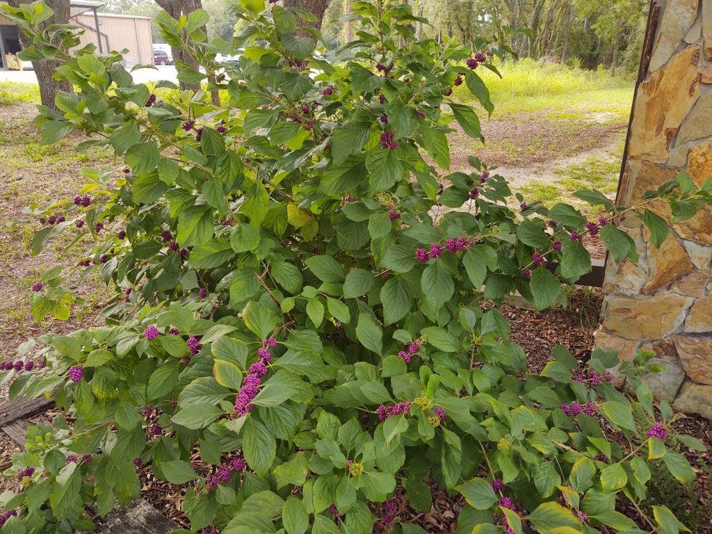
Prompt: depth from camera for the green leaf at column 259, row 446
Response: Approximately 1.285 m.

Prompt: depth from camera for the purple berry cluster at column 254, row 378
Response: Approximately 1.291 m.

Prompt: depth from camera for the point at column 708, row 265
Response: Approximately 1.892 m.

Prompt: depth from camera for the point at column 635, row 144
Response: Approximately 1.904 m.

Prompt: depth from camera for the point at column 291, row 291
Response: Approximately 1.488 m.

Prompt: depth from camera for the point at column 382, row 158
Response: Approximately 1.446 m.

